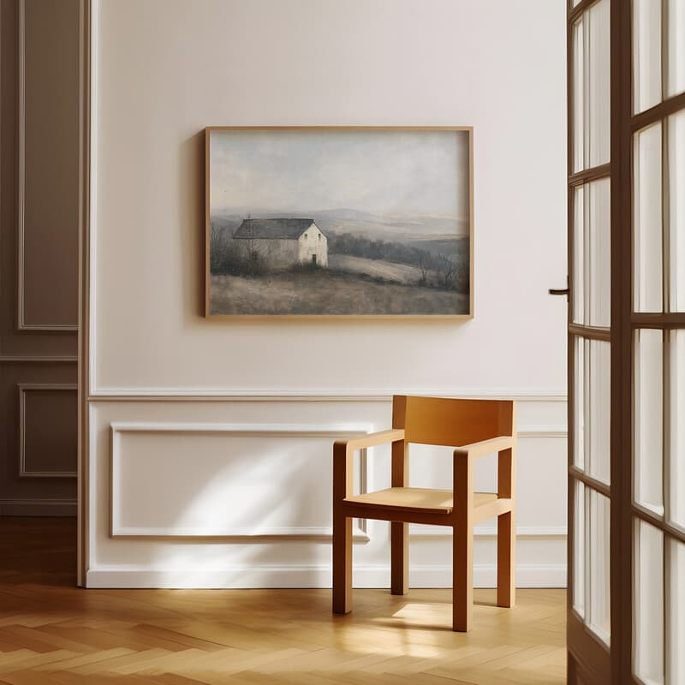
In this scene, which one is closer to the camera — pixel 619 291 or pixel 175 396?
pixel 619 291

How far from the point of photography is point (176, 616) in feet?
10.6

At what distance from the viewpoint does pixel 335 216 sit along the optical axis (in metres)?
3.66

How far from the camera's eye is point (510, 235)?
368 centimetres

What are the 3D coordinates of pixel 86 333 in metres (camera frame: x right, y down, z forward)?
(-1.00, -0.04, 3.62)

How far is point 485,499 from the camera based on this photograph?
3322 mm

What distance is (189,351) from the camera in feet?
12.0

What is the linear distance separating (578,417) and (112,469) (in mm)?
2004

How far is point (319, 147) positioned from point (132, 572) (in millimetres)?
1823

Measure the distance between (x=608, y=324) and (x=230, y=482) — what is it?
197 centimetres

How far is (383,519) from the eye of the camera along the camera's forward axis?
3115 mm

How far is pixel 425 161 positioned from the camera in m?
3.65

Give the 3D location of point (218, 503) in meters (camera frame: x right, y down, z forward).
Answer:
(-0.49, 0.64, 3.66)

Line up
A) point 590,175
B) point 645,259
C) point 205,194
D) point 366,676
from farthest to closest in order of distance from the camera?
point 205,194 > point 366,676 > point 590,175 > point 645,259

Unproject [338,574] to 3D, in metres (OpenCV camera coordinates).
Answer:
(-0.01, 0.82, 3.27)

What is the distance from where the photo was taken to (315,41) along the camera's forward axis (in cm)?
365

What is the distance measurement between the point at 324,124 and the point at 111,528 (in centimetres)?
180

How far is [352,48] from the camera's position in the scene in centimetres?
365

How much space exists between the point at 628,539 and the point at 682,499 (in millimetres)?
268

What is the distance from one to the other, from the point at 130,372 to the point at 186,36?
1.34 metres

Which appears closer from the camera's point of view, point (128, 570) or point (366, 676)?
point (366, 676)

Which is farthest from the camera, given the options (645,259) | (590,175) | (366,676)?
(366,676)

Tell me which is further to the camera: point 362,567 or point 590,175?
point 362,567
